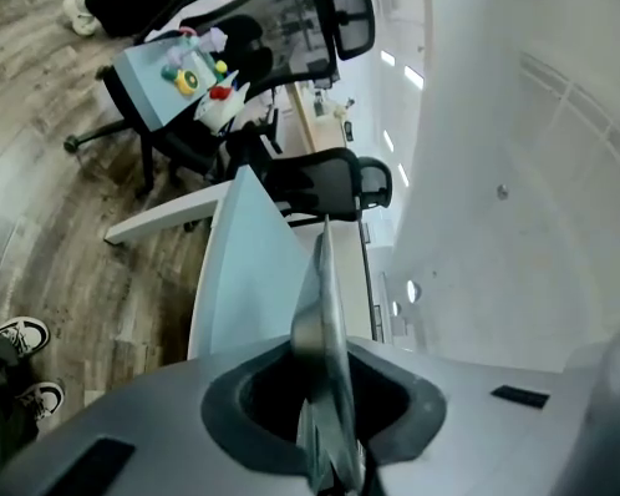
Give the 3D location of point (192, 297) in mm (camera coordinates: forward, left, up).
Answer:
(1017, 709, -299)

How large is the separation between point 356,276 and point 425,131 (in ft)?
8.196

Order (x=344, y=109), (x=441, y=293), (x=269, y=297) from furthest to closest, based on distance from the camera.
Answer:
(x=441, y=293)
(x=344, y=109)
(x=269, y=297)

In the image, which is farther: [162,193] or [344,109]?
[344,109]

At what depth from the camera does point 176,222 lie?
0.457m

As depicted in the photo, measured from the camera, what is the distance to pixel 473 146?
81.43 inches

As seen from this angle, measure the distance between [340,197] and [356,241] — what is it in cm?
30.8

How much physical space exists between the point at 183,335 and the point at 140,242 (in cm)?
56.0

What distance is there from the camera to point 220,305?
25.5 cm

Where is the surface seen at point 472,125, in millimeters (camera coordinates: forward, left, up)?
(1794, -2244, 1695)

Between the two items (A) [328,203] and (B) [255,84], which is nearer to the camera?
(B) [255,84]

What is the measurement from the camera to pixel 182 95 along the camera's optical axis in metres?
0.436

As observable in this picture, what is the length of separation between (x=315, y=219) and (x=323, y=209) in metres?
0.148

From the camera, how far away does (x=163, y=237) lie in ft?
2.851

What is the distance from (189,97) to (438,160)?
3291mm

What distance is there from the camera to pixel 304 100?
1.129m

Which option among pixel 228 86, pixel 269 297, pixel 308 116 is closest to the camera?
pixel 269 297

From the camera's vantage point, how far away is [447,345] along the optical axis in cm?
386.0

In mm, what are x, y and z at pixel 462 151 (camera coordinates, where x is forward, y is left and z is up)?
(2195, -2342, 1481)

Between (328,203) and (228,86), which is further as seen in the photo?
(328,203)

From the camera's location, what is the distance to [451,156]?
2.333 metres

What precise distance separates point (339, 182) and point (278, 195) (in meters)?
0.312

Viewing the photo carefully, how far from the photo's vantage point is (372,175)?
2.546 feet
